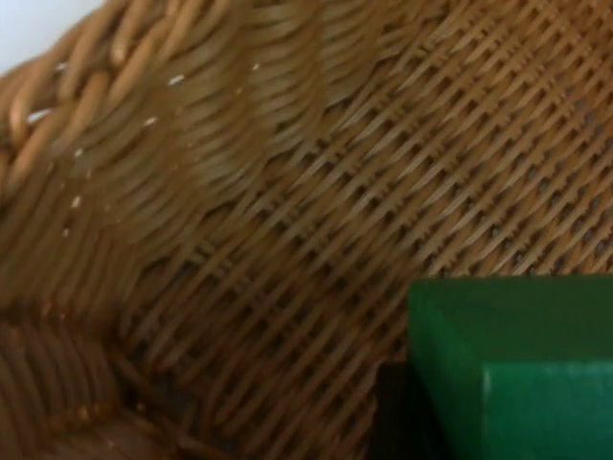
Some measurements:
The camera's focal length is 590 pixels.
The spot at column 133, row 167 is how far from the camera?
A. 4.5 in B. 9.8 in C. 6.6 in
A.
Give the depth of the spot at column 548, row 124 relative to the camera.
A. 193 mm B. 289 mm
A.
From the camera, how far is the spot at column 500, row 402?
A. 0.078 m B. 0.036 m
A.
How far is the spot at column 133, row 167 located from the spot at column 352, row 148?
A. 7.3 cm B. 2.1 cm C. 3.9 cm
A.
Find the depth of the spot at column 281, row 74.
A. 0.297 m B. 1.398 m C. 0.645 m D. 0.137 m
D.
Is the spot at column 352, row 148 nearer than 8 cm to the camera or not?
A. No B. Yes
A.
